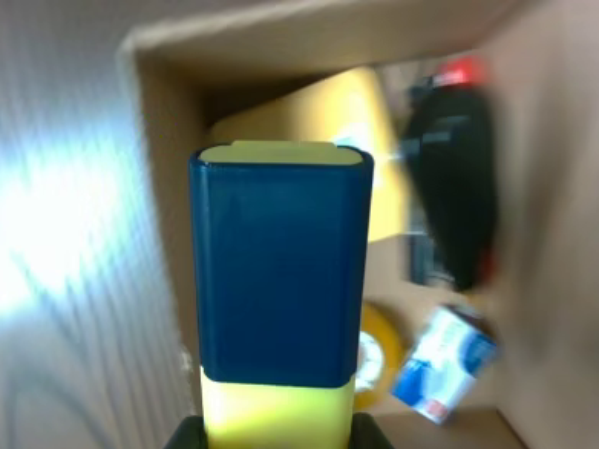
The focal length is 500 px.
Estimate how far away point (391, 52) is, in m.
0.212
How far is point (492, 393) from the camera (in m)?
0.263
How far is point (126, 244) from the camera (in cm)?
26.9
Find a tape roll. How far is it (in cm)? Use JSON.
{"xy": [383, 351], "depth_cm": 24.6}
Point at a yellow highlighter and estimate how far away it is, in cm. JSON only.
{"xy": [281, 192], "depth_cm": 6.5}
